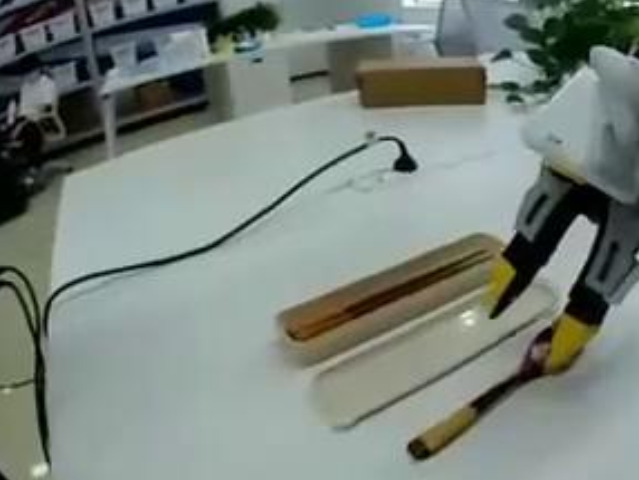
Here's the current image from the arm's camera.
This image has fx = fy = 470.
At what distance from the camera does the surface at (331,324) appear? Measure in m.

0.395

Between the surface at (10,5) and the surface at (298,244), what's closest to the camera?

surface at (298,244)

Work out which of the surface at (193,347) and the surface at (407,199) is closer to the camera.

surface at (193,347)

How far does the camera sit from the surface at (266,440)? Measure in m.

0.307

